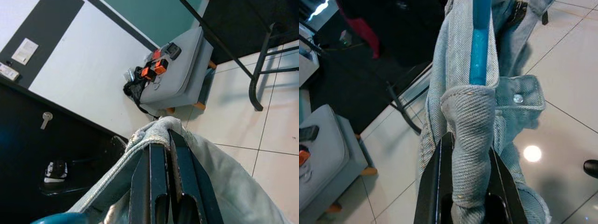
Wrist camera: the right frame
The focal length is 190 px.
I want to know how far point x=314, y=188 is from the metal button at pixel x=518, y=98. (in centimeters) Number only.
104.6
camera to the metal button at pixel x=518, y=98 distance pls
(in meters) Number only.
0.129
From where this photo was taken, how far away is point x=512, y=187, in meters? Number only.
0.069
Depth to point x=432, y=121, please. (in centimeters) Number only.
12.1
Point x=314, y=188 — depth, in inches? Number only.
33.8
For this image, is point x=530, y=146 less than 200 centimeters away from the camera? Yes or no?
Yes.
